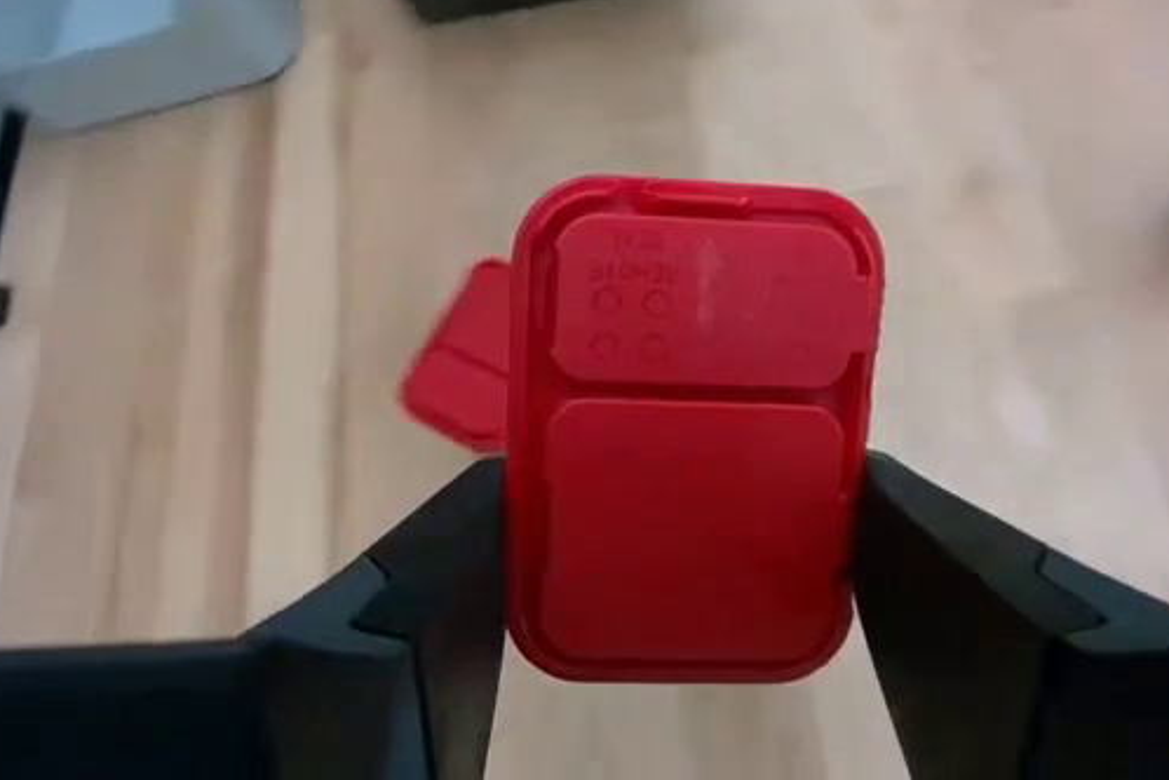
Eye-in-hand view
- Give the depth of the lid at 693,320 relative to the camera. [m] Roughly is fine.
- 0.09 metres
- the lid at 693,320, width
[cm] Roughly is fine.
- 4 centimetres
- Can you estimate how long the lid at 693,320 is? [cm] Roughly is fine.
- 6 centimetres
